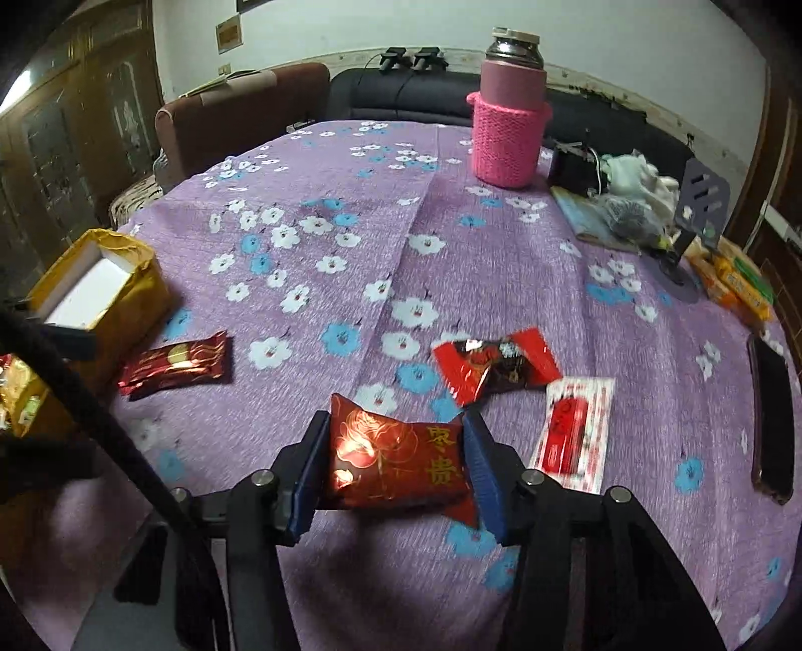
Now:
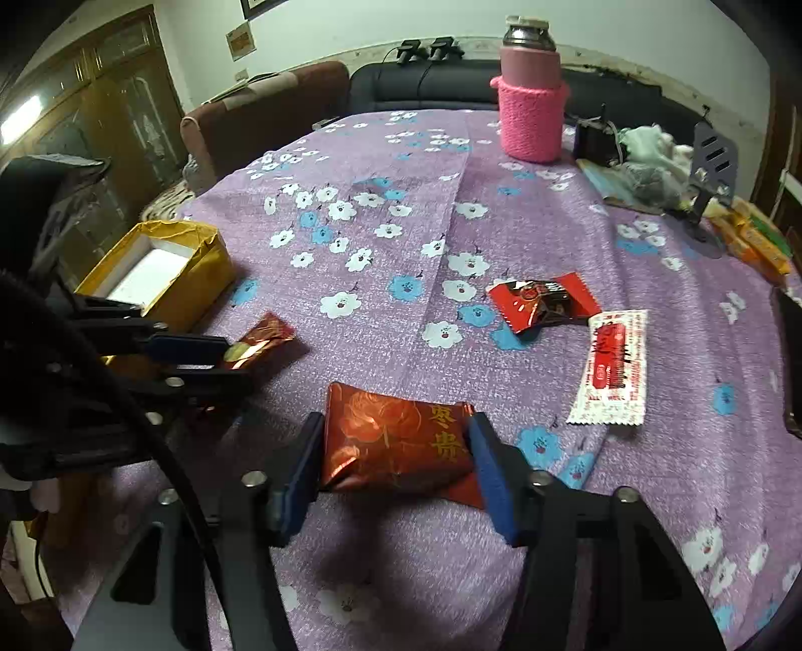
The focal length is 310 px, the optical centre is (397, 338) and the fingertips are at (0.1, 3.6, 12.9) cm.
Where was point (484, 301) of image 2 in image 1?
[428, 360]
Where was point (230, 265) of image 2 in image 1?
[166, 292]
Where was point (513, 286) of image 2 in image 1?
[462, 347]
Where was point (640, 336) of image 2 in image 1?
[603, 415]
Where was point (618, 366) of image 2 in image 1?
[574, 452]
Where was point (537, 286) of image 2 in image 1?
[489, 349]
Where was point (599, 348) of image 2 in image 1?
[555, 427]
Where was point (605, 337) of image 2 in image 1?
[562, 415]
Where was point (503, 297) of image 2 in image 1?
[449, 359]
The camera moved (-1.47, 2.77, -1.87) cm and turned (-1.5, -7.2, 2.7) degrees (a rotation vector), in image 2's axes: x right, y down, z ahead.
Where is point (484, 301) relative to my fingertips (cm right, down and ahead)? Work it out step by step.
Match in image 1: (428, 360)
Lens distortion: small
Corrected for the turn = (428, 360) rotated by (1.5, 7.2, -2.7) degrees = (469, 350)
Shift in y = 350 - 301 = 49 px
Pixels from centre = 350 - 338 = 12 px
Depth = (focal length * move down - pixels from centre * move ahead) / shift = (310 * 2.77 - 12 * (-1.87)) / 49 = (858.7 - (-22.44)) / 49 = 881.14 / 49 = 18.0 cm
Right of the camera ~ 5.2 cm
Down from the camera ~ -2.3 cm
From the fingertips = (right, down, depth) - fingertips = (5.2, -2.3, 18.0) - (0.1, 3.6, 12.9) = (5.1, -5.9, 5.1) cm
Between the fingers? no
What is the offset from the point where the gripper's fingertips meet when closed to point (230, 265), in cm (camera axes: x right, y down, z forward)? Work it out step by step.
Match in image 1: (166, 292)
Lens distortion: too large to triangulate
Depth ~ 21.7 cm
Right of the camera ~ -13.4 cm
Down from the camera ~ -5.9 cm
From the fingertips = (right, down, depth) - fingertips = (-13.4, -5.9, 21.7) - (0.1, 3.6, 12.9) = (-13.5, -9.5, 8.8) cm
Between the fingers? no
